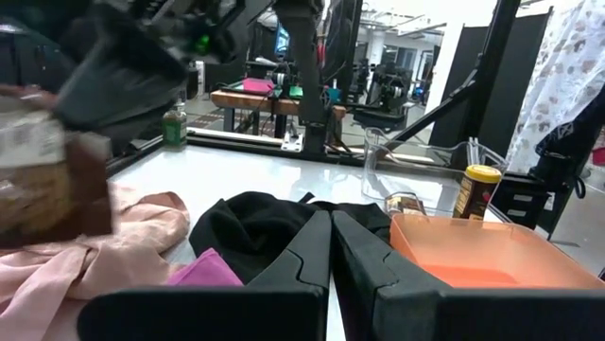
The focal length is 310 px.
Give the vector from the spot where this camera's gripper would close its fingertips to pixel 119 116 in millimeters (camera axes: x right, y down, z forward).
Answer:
(-100, -47, 37)

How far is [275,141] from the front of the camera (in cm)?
82.4

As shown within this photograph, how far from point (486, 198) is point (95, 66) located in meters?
0.496

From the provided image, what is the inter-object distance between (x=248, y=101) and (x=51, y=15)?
1314 mm

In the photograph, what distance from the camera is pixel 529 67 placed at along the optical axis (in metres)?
1.690

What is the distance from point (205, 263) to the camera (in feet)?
0.744

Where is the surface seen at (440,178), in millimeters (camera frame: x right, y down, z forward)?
(340, 13, 763)

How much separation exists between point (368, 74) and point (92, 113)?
2142 mm

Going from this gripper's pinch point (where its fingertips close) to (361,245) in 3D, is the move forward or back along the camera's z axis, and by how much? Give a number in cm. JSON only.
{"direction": "back", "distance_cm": 3.3}

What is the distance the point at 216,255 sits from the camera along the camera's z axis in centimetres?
23.4

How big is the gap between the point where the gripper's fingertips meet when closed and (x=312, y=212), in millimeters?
296

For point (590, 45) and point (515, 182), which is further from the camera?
point (590, 45)

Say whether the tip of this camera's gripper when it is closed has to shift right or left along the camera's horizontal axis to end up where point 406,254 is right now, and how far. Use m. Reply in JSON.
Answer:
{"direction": "right", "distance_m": 0.100}

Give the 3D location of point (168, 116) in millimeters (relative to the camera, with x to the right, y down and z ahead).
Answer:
(-306, -126, 685)

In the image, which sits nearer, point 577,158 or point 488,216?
point 488,216

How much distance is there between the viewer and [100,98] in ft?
0.463

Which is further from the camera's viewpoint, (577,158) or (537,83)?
(537,83)

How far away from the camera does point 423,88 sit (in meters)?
3.516

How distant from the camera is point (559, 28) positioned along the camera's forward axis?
1.614 metres

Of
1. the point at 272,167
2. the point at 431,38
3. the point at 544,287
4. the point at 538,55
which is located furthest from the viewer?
the point at 431,38

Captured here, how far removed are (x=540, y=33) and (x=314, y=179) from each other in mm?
1784

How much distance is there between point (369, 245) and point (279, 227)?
0.923 feet

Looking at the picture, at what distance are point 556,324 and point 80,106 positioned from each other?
16.6 cm

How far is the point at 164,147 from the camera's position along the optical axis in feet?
2.371

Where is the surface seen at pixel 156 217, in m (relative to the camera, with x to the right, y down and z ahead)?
(-0.192, 0.057, 0.394)

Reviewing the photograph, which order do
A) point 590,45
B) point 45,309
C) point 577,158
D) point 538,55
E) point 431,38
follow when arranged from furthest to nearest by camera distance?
point 431,38 → point 538,55 → point 590,45 → point 577,158 → point 45,309

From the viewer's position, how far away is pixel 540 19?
165.6 cm
